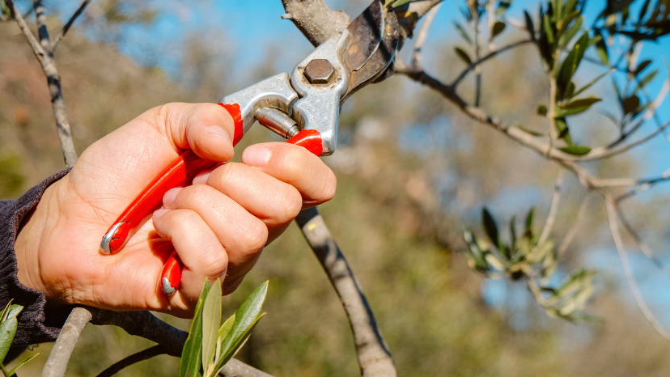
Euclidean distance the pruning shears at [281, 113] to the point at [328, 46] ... 4.5 cm.
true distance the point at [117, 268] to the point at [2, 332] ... 5.6 cm.
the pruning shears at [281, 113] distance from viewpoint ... 31.0 cm.
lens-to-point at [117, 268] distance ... 26.6 cm.
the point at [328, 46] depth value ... 31.1 cm.
